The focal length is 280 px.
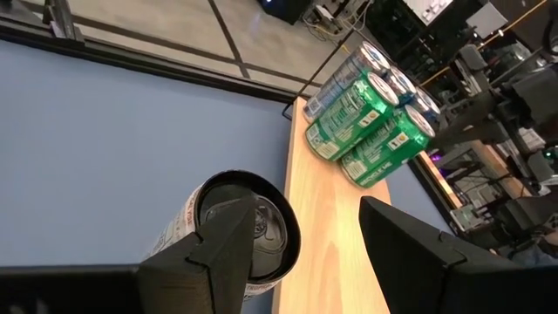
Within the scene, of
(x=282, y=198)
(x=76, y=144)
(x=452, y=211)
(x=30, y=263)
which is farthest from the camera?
(x=452, y=211)

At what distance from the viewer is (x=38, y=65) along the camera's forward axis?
0.880 feet

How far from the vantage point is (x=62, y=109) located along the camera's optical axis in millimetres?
258

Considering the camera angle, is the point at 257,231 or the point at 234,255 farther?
the point at 257,231

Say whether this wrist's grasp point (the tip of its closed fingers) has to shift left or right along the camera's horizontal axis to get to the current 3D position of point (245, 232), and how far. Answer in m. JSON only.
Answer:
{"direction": "left", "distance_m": 0.021}

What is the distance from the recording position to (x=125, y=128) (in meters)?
0.288

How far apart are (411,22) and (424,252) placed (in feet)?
13.300

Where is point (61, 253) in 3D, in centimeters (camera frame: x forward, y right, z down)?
(19.5, -15.4, 6.5)

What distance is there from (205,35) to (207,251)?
231.3cm

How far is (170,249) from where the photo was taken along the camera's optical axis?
0.065m

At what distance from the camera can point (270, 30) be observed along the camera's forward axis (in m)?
2.899

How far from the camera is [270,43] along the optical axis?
2.699 meters

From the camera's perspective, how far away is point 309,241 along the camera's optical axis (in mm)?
292

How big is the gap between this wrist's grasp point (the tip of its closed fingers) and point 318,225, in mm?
215

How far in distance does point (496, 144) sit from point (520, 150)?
0.031 metres

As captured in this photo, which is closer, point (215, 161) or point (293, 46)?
point (215, 161)

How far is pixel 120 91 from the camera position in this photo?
313mm

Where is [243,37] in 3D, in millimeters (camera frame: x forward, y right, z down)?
(2419, -325, -1048)

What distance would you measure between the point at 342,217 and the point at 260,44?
8.037 ft

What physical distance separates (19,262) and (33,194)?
1.94 inches

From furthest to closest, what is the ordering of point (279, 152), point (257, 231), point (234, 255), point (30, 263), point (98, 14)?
point (98, 14), point (279, 152), point (30, 263), point (257, 231), point (234, 255)

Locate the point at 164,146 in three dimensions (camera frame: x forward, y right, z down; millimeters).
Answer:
(305, -127, -15)

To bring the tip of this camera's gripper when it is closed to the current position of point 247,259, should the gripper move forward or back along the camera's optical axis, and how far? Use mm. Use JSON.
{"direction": "back", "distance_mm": 19}

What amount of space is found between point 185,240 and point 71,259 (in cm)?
18.4

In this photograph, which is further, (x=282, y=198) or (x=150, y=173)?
(x=150, y=173)

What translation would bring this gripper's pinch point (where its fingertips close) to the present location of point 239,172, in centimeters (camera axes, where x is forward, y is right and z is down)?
(2.7, -3.0, -1.3)

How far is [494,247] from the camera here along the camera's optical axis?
1.952ft
